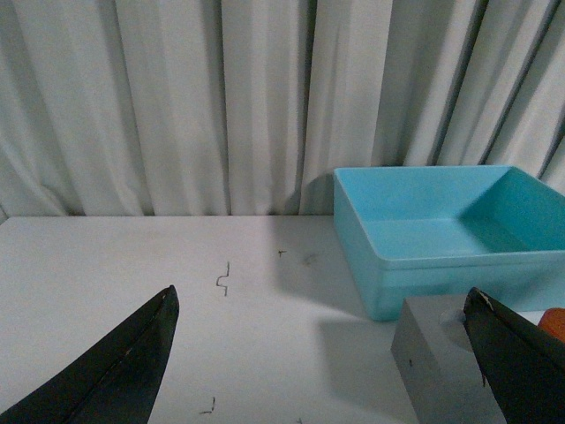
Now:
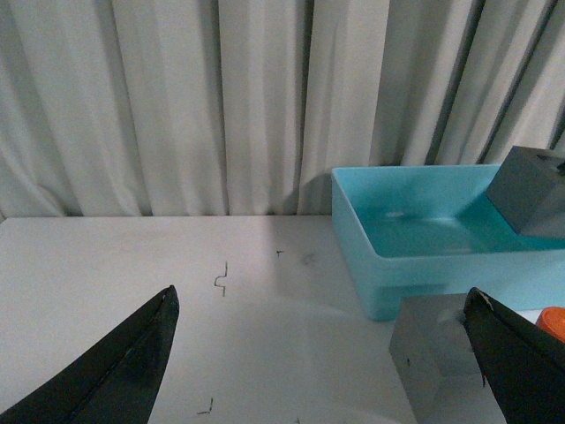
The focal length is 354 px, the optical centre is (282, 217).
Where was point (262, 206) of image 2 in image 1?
[264, 206]
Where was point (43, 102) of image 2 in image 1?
[46, 100]
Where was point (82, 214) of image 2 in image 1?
[84, 213]
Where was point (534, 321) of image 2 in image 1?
[536, 321]
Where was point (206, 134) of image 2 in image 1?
[208, 134]
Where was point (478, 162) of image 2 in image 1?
[480, 162]
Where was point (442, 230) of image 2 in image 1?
[444, 231]
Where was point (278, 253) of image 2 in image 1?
[280, 253]
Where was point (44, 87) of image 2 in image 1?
[47, 86]
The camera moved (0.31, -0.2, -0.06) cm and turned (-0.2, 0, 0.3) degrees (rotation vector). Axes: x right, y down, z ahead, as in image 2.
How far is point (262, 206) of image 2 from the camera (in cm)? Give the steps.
Match in image 1: (264, 206)
Lens distortion: small
Corrected for the turn = (264, 206) rotated by (0.2, 0, -0.3) degrees = (264, 205)
Disparity in x = 264 - 262 = 2 px, too small to triangulate
Depth by eye ≈ 62.2 cm
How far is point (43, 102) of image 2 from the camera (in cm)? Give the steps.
Match in image 1: (46, 100)
Lens distortion: small
Corrected for the turn = (46, 100) rotated by (0.2, 0, -0.3) degrees = (45, 100)
Disparity in x = 45 - 43 = 2 px, too small to triangulate
Depth by eye ≈ 49.4 cm
